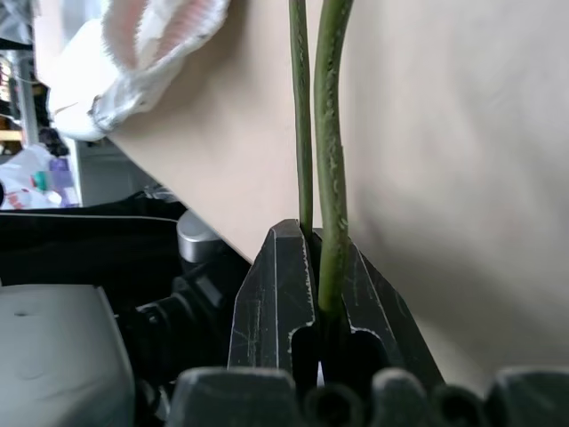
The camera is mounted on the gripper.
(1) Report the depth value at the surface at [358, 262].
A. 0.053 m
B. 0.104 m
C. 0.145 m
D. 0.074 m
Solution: D
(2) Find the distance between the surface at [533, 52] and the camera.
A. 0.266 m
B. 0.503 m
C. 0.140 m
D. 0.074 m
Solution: D
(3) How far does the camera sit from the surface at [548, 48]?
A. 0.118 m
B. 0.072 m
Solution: B
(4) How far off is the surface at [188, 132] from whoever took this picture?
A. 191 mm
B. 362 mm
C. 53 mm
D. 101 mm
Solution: A
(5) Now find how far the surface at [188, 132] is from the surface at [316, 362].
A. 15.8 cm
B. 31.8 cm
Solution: A
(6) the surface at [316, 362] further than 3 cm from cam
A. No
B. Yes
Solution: B
